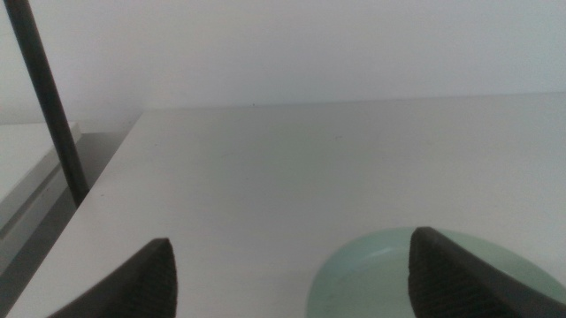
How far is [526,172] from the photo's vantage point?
0.44 meters

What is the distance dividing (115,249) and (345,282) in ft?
0.67

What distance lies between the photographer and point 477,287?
83mm

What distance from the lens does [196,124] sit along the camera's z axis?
0.59 m

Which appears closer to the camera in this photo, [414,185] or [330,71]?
[414,185]

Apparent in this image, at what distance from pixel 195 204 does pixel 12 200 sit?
21.5 cm

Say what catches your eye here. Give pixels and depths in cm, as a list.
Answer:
- green bowl [380, 278]: 31.5 cm
- dark pole [49, 98]: 37.6 cm
- pale shelf [31, 163]: 49.7 cm

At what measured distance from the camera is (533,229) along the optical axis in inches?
14.07

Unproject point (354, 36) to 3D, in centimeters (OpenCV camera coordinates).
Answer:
(10.3, -17.7, 57.7)

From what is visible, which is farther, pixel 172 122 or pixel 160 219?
pixel 172 122

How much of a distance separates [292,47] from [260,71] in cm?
5.9

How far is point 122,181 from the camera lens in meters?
0.45

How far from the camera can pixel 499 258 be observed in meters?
0.32

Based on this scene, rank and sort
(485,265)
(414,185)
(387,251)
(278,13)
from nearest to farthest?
(485,265) → (387,251) → (414,185) → (278,13)

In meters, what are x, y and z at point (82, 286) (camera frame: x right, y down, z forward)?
(-0.159, 0.102, 0.321)

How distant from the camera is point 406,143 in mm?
508

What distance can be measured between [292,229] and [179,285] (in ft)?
0.36

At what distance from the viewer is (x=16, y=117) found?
2.084ft
